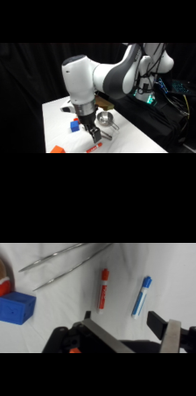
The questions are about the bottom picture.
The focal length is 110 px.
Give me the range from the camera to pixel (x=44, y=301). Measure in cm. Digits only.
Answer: 27.9
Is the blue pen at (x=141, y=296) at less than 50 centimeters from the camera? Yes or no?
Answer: yes
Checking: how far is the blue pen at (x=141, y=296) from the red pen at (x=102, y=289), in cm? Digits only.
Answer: 10.6
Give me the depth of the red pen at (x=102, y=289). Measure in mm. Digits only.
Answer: 270
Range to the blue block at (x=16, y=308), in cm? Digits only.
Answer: 23.4
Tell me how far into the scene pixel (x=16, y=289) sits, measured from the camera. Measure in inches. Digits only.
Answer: 10.4
